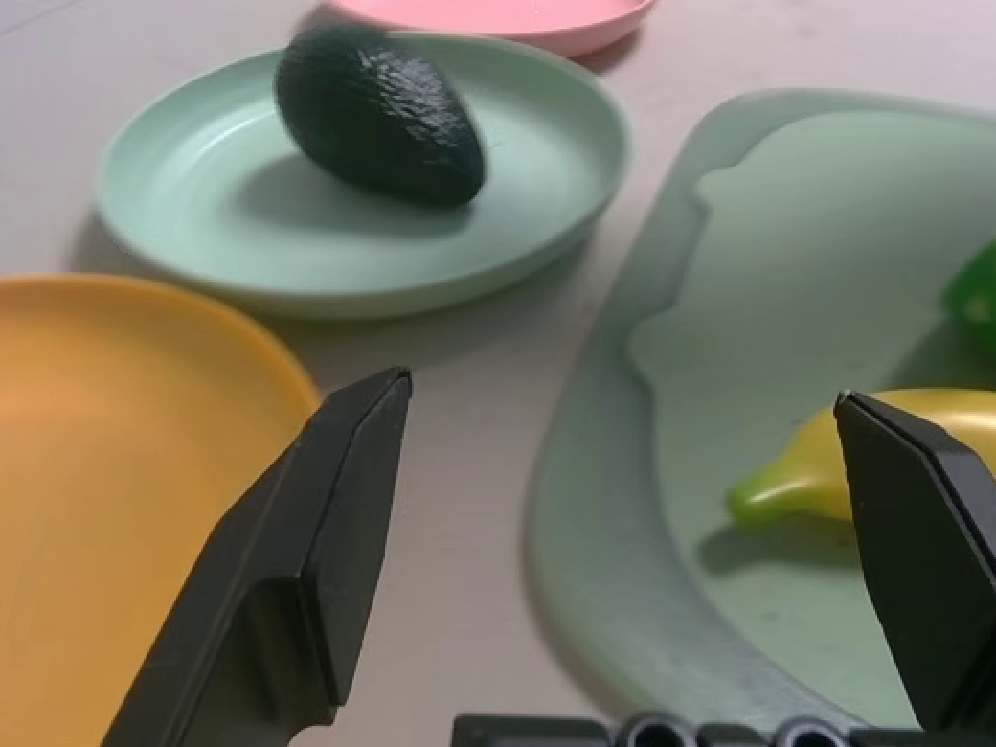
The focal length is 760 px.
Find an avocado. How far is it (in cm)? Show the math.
Location: (372, 110)
Edges: (282, 60), (483, 175)
Size in pixels = sqrt((483 - 282)**2 + (175 - 60)**2) = 232 px
Physical size ~ 8.5 cm
Depth = focal length * physical size / size in pixels = 760 * 8.5 / 232 = 27.8 cm
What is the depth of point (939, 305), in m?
0.257
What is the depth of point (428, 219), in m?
0.289
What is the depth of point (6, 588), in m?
0.180
